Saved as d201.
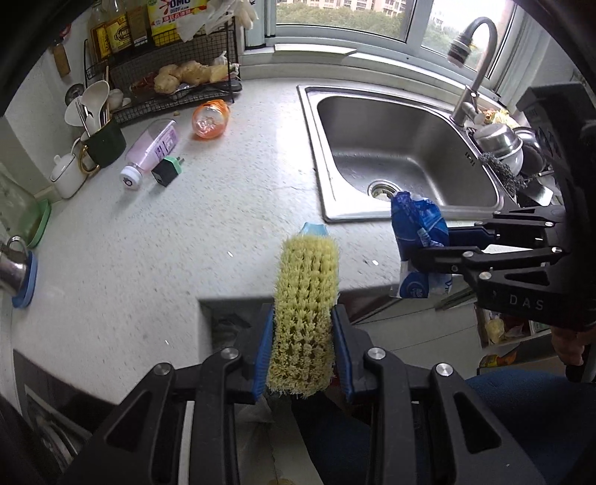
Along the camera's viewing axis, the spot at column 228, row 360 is seventy-three millimetres out.
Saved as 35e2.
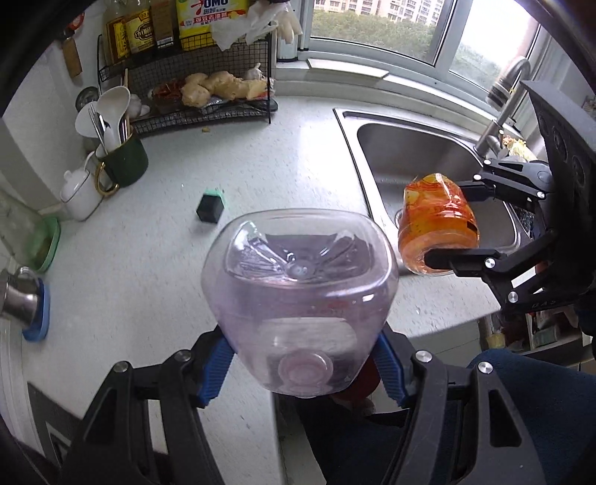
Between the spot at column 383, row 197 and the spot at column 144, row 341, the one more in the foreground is the spot at column 144, row 341.
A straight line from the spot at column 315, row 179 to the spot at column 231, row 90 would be two hundred forty-nine millimetres long.
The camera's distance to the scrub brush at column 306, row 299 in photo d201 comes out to one hundred eighteen millimetres.
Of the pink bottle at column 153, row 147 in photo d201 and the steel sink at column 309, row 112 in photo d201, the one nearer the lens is the pink bottle.
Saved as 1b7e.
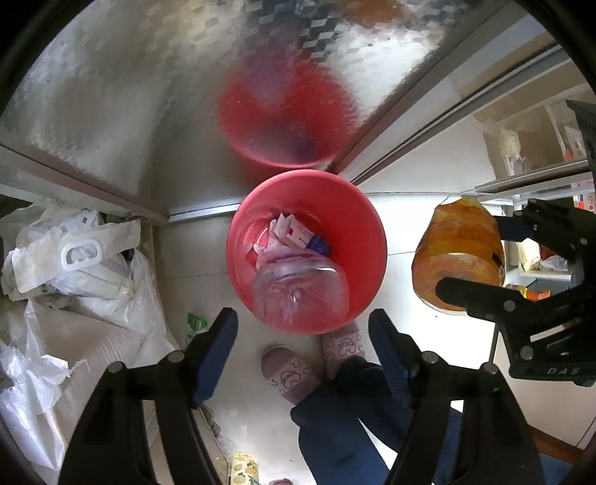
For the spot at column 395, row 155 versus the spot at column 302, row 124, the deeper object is the spot at column 395, row 155.
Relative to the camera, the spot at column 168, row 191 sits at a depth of two hundred seventy-eight millimetres.
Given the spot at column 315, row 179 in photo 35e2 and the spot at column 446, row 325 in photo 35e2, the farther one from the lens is the spot at column 315, row 179 in photo 35e2.
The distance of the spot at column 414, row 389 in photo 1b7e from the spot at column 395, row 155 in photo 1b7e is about two hundred eighty-two millimetres.
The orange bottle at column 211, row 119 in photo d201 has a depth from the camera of three hundred two millimetres.
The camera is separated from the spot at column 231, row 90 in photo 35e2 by three hundred forty-two millimetres.
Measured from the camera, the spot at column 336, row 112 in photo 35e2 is four hundred sixty-three millimetres away.
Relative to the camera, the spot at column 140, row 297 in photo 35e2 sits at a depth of two hundred forty-four millimetres.
